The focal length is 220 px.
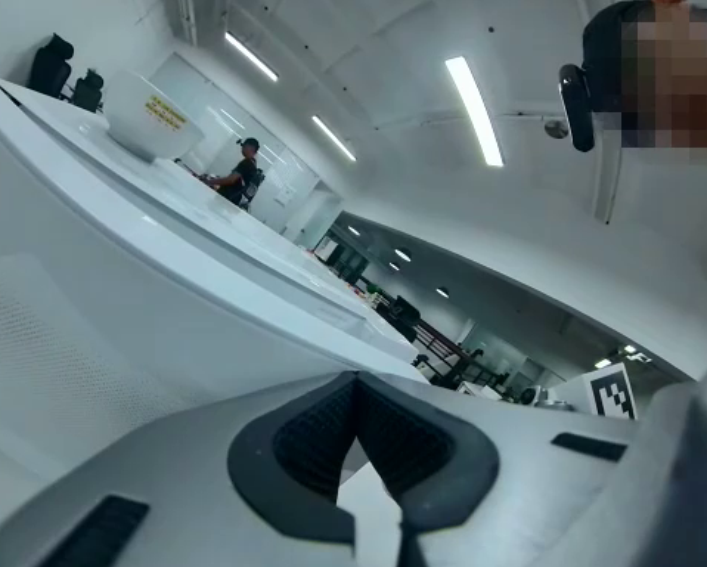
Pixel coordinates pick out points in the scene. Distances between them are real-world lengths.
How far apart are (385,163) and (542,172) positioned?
3511 mm

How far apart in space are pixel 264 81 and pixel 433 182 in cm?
418.9

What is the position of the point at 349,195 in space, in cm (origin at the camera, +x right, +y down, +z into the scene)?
(-11.7, -228.6, 551.1)

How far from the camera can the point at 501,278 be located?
286.5cm

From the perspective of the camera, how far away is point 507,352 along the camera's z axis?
20.374ft

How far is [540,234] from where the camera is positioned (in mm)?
2539

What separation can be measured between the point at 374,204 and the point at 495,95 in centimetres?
322.0

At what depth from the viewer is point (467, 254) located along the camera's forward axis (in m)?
3.18

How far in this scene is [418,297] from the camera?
5814mm

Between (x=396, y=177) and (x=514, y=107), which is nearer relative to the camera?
(x=514, y=107)

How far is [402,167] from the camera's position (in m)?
4.58

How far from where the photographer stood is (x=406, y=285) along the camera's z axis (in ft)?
18.97

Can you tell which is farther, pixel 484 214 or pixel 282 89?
pixel 282 89

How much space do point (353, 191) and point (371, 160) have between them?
931 mm

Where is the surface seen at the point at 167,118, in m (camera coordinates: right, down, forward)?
(-0.132, -0.113, 0.105)

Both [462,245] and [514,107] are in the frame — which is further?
[462,245]

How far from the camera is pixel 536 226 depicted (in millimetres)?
2593

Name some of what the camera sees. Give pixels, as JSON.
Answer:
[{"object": "door", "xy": [105, 321]}]
